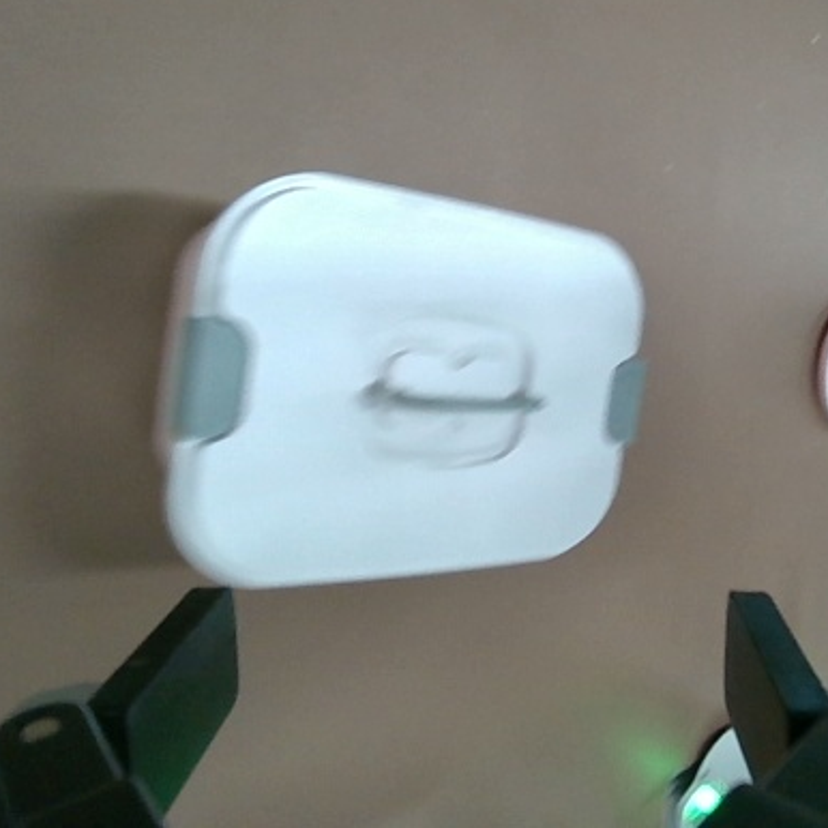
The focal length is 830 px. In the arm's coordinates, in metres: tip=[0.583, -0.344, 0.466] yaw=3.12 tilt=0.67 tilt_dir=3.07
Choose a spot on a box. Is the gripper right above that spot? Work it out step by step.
Box: at (402, 378)
Going straight down, the gripper lands at: (67, 361)
Gap right in the picture ≈ 0.156 m
Gap up in the picture ≈ -0.011 m
Picture right, in the arm's axes = (cos(yaw), sin(yaw)) = (cos(3.12), sin(3.12)) = (-1.000, 0.022)
Picture up, in the arm's axes = (-sin(yaw), cos(yaw)) = (-0.022, -1.000)
Move = gap right × picture right + gap up × picture up = 0.156 × (-1.000, 0.022) + (-0.011) × (-0.022, -1.000) = (-0.156, 0.014) m
Goal = tip + move = (0.583, -0.344) + (-0.156, 0.014) = (0.427, -0.330) m
Length of the move = √((-0.156)² + 0.014²) = 0.157 m
Lined up (within 0.02 m)? 0.157 ≥ 0.02, so no
